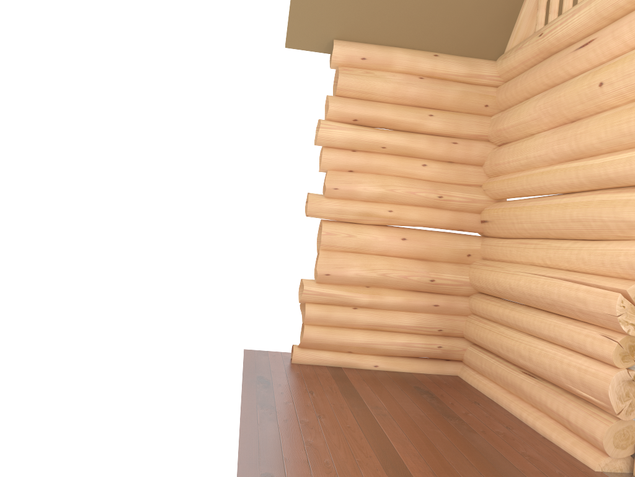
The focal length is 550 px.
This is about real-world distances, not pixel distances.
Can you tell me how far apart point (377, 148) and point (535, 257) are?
8.20 ft

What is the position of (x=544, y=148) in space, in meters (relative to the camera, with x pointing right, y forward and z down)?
(2.49, 6.03, -0.98)

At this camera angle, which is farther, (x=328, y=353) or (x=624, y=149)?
(x=328, y=353)

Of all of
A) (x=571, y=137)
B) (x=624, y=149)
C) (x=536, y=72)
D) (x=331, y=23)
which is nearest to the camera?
(x=624, y=149)

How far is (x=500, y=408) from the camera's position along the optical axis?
6.21m

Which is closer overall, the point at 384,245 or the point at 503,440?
the point at 503,440

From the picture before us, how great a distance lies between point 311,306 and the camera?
744cm

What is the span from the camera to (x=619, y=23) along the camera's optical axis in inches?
199

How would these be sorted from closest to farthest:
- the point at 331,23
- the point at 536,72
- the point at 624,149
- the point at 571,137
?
the point at 624,149, the point at 571,137, the point at 536,72, the point at 331,23

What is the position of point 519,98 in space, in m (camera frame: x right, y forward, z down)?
(2.58, 7.02, -1.79)

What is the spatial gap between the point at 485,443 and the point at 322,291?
3.01 metres

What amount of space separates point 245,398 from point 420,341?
114 inches

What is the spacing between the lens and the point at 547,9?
721 centimetres

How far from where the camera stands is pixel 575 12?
5.75 meters

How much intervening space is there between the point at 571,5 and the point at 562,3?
3.39ft

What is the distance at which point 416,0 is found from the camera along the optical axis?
709 centimetres

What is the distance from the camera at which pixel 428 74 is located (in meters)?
7.50

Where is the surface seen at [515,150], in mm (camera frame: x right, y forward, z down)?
(2419, 6736, -1075)

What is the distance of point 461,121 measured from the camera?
24.7 ft

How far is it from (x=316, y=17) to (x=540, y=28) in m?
2.82

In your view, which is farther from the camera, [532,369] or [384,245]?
[384,245]

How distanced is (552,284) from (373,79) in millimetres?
3559

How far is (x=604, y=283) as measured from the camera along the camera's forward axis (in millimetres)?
4874
